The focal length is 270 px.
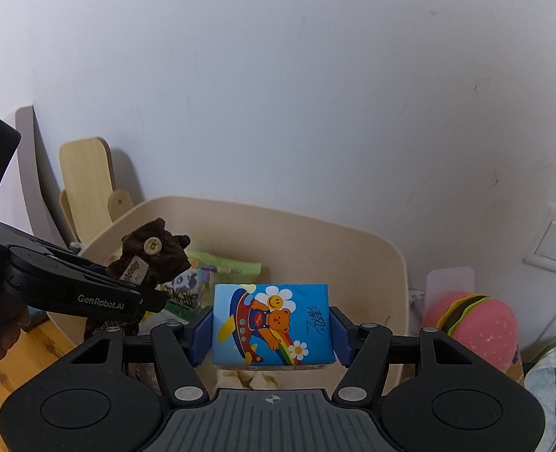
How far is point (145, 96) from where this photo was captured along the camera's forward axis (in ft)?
0.916

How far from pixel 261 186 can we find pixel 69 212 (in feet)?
1.101

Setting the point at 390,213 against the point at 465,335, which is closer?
the point at 465,335

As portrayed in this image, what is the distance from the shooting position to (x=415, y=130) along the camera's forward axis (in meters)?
0.223

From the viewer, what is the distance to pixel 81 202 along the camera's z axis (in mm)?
352

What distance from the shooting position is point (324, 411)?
49 mm

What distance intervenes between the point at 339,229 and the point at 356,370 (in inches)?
7.65

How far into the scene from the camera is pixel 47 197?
0.455m

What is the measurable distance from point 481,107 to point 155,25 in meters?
0.333

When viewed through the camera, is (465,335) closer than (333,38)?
Yes

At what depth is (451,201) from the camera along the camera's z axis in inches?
9.65

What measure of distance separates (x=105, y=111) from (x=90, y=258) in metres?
0.204

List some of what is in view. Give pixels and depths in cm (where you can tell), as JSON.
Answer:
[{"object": "blue tissue pack", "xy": [272, 324], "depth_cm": 11.4}, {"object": "wooden desk", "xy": [33, 344]}]

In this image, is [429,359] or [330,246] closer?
[429,359]

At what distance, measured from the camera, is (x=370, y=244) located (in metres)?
0.242

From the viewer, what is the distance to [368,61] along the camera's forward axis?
0.202 m

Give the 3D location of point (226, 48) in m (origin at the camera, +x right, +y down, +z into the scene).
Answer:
(-0.047, -0.174, 0.228)

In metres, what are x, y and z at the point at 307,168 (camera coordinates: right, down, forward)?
(0.029, -0.059, 0.279)
